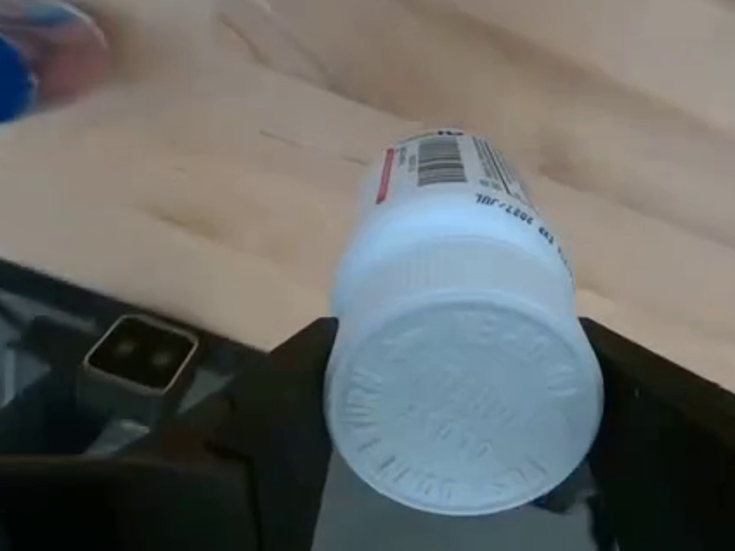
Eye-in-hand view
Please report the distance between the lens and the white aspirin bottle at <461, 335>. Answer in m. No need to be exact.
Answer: roughly 0.08 m
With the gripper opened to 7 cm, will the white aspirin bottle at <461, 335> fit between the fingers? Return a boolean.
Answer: true
